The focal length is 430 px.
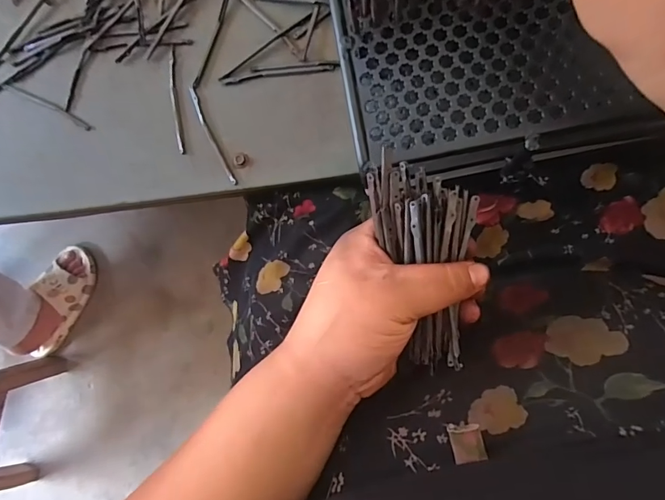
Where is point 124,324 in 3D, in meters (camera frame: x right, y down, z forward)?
(-0.455, 0.162, 0.947)

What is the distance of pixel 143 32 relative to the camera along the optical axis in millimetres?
381

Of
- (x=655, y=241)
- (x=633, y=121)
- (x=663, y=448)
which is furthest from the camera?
(x=655, y=241)

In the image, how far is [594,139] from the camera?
0.250 metres

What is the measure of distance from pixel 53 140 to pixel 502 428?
0.430 meters

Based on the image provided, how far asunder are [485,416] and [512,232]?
179 mm

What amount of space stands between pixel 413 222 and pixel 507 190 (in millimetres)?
169

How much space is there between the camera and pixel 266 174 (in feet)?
1.211

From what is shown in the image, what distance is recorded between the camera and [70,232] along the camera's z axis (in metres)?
0.954

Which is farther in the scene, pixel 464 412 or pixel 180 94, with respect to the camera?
pixel 180 94

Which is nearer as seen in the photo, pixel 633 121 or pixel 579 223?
pixel 633 121

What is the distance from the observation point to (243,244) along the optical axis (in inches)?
16.56

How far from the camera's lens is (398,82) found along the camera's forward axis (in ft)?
0.849

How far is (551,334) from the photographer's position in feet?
0.837

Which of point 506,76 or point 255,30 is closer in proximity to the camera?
point 506,76

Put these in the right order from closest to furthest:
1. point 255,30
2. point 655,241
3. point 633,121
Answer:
point 633,121 → point 655,241 → point 255,30

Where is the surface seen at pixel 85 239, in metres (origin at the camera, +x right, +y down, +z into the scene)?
(-0.545, -0.023, 0.955)

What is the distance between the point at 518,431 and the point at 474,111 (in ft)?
0.580

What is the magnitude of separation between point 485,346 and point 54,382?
3.274 feet

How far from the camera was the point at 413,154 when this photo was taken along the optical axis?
0.829 feet

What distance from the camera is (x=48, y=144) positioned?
397mm

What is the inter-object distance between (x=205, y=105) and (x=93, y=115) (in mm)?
109

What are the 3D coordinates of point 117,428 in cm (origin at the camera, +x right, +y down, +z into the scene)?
(-45.8, 38.0, 92.2)
